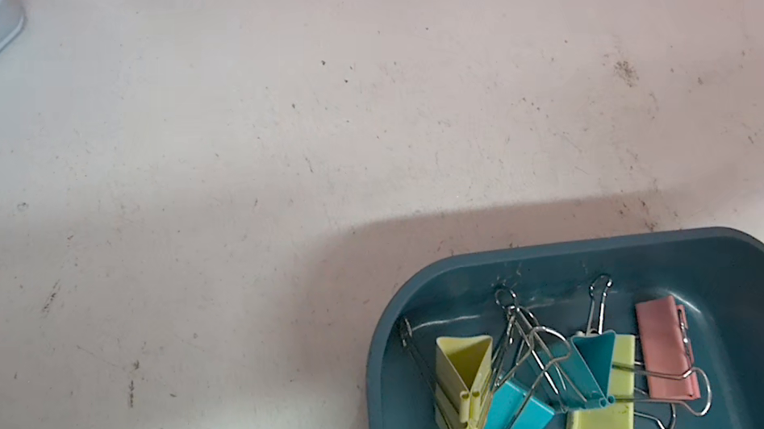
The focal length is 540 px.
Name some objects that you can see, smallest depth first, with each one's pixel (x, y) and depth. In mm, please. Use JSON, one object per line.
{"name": "teal binder clip", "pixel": [594, 348], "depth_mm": 262}
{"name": "pink binder clip", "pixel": [667, 367], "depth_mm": 300}

